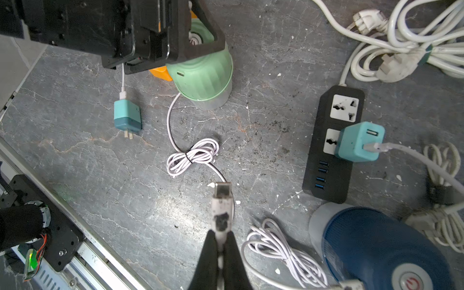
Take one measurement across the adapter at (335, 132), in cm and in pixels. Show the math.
Physical size ≈ 15.5 cm
Edges: (322, 199), (345, 86)
Size in the image = sqrt((345 - 322)^2 + (199 - 86)^2) = 115 px
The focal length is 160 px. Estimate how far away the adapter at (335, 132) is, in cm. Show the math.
Depth = focal length * physical size / size in the image = 160 * 15.5 / 115 = 21.6 cm
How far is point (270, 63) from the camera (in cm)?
28.6
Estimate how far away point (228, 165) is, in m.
0.277
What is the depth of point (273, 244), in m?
0.251
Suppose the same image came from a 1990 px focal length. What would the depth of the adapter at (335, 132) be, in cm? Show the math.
Depth = focal length * physical size / size in the image = 1990 * 15.5 / 115 = 268.2 cm
